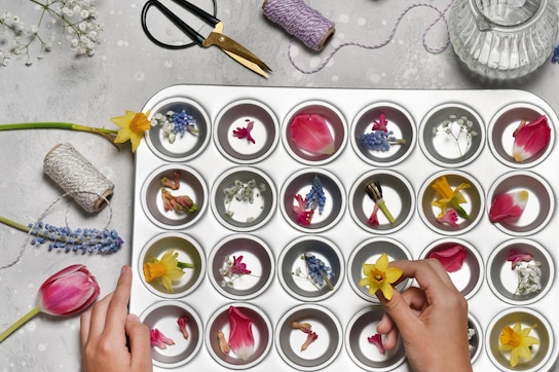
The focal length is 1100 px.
Input: How wide is the purple muscari sprig located at (75, 238), for grasping purposes? Measure in millimetres.
Output: approximately 20 millimetres
Input: narrower than 20 millimetres, the ball of white twine located at (78, 178)? True or false?
Output: false
Input: If you measured the ball of white twine located at (78, 178) with a tape, what would you get along its longest side? Measure in millimetres.
Output: approximately 71 millimetres
Input: From where this photo was taken, how far away is the purple muscari sprig located at (75, 238)? Measure in millimetres.
Output: approximately 1019 millimetres
Input: Report the point-to-point distance between the purple muscari sprig located at (75, 238) and the ball of white twine located at (78, 178). Measure in millimetres.
Output: approximately 59 millimetres
